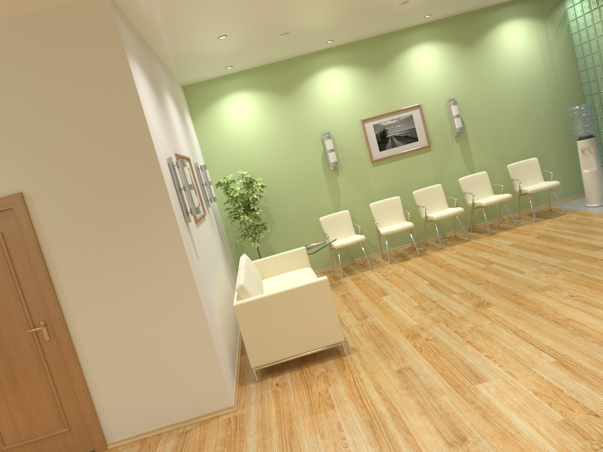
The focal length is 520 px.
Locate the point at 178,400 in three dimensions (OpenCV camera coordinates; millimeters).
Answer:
(-986, 1396, 4176)

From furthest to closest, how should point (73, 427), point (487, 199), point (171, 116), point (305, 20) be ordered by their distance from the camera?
point (487, 199) → point (305, 20) → point (171, 116) → point (73, 427)

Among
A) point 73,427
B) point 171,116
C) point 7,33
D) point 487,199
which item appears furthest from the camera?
point 487,199

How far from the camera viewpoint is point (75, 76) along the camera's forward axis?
3.87 meters

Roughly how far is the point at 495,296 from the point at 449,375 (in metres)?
1.63

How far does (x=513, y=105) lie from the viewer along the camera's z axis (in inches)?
331

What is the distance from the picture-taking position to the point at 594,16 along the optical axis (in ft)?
25.3

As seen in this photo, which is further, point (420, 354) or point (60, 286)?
point (420, 354)

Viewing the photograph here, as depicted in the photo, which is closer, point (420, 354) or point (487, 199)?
point (420, 354)

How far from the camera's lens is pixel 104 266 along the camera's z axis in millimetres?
4021

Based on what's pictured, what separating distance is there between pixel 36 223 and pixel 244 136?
4468mm

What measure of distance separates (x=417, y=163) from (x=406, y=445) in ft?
19.1

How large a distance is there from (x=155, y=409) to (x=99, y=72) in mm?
2643

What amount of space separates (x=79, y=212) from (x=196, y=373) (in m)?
1.54

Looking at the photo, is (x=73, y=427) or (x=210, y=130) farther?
(x=210, y=130)

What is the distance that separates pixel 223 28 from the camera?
5.51 meters

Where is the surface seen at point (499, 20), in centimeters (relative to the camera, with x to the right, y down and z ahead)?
(312, -324, 824)

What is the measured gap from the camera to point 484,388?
352 centimetres

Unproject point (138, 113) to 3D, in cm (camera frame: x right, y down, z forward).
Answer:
(-123, -85, 393)

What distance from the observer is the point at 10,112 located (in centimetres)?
385

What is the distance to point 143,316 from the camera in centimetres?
408

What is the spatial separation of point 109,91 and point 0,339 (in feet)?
6.81

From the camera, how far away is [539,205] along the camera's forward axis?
28.2 ft
